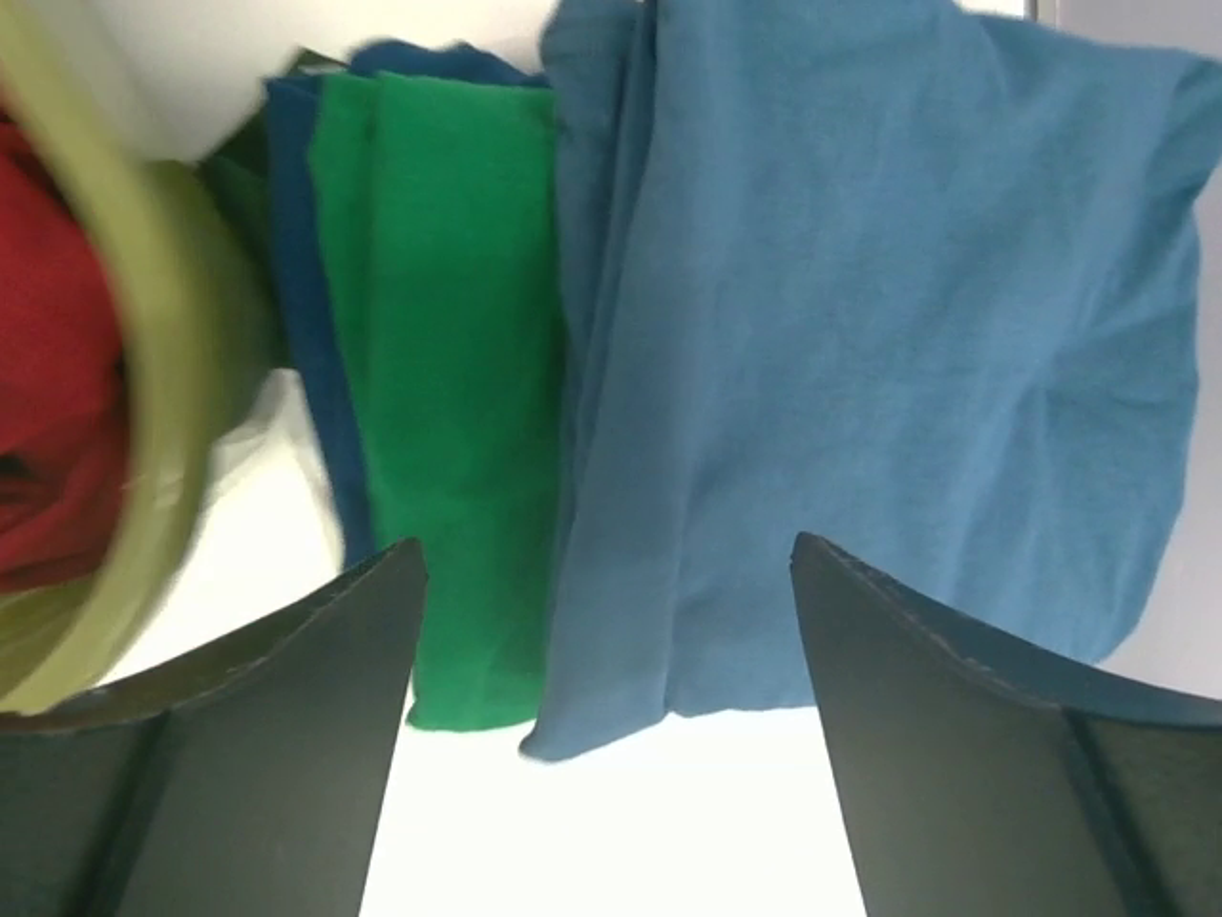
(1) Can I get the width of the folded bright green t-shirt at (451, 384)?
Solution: 2.2in
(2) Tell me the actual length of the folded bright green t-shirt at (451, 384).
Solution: 7.4in
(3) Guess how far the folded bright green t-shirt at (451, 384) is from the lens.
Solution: 7.5in
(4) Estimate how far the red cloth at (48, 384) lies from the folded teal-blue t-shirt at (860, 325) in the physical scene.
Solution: 7.6in
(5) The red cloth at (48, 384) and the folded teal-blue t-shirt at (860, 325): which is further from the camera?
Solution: the folded teal-blue t-shirt
